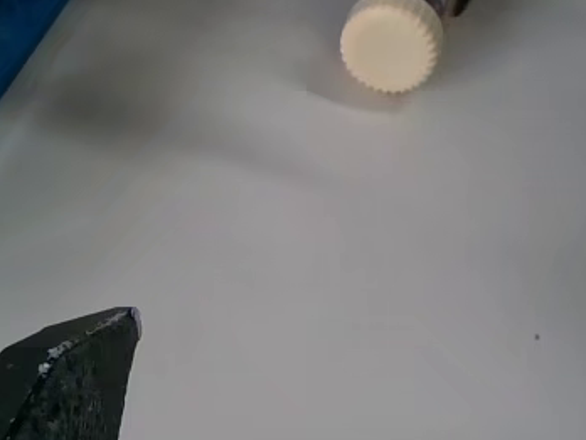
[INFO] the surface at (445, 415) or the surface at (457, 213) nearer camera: The surface at (445, 415)
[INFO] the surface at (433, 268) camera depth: 19.6 cm
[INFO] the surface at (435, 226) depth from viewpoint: 20.5 cm
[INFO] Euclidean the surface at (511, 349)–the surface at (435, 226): 4.5 cm
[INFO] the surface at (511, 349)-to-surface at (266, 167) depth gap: 3.0 cm
